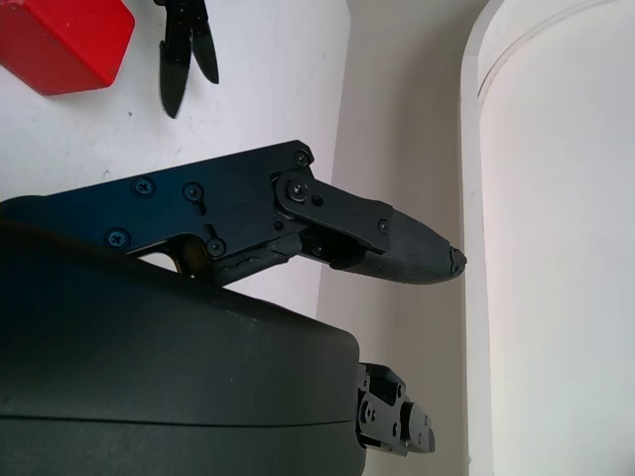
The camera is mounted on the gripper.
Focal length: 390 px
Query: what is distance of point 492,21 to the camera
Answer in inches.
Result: It's about 34.3 in away.
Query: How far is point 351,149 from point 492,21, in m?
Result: My estimate is 0.425 m.
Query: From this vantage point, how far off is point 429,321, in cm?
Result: Approximately 70.9 cm.
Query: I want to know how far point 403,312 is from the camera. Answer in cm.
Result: It's roughly 72.5 cm from the lens.
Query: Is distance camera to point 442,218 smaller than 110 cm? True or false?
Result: True.
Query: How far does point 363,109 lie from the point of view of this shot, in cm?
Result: Around 95.8 cm.
